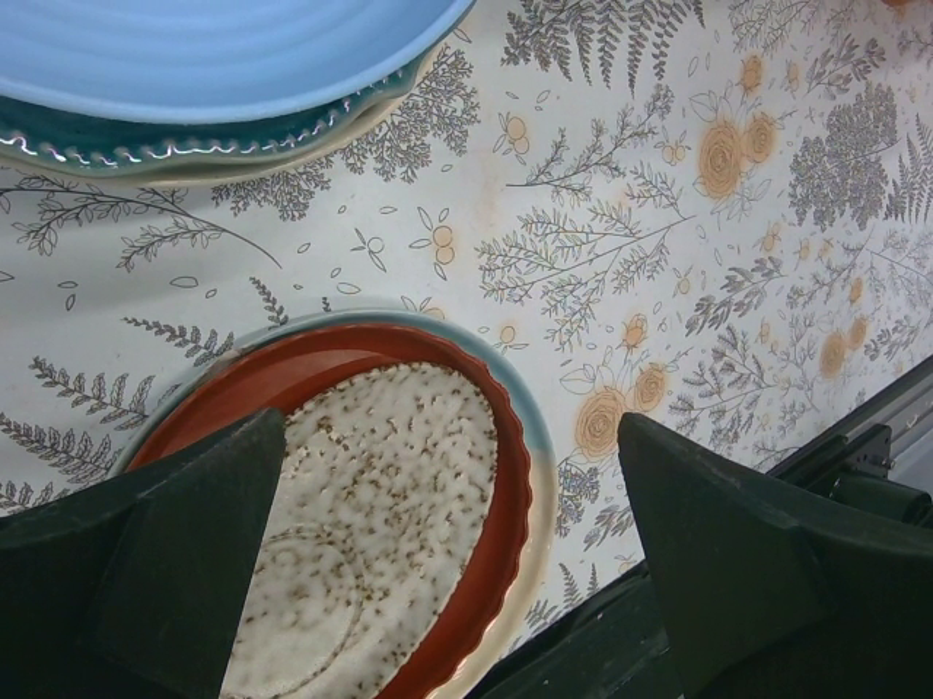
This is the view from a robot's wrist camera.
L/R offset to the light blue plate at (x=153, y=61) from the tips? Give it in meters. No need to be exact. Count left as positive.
0.07
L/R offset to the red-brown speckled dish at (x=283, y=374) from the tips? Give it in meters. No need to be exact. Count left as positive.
0.06
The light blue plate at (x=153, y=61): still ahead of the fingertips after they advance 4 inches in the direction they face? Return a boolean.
false
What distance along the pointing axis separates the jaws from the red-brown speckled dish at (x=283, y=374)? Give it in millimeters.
43
